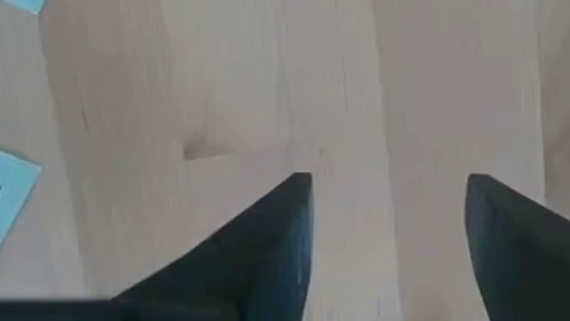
distance camera the spot at (97, 273)
A rough figure will do. Say it as you would aloud.

nine inches

distance camera the spot at (260, 47)
A rough figure will do. Say it as you would aloud.

nine inches

distance camera the spot at (160, 60)
A rough figure will do. Say it as you would aloud.

nine inches

distance camera the spot at (85, 173)
A rough figure will do. Say it as you would aloud.

nine inches

distance camera the spot at (271, 90)
A rough figure will do. Say it as you would aloud.

nine inches

distance camera the spot at (375, 135)
A rough figure will do. Say it as you would aloud.

ten inches

What depth does the camera see the spot at (497, 215) at? A rough figure will do. Say it as you would aloud.

three inches

In the actual world, the spot at (160, 60) is how far from the spot at (85, 173)? A rough figure will do. Say it as you would aloud.

two inches

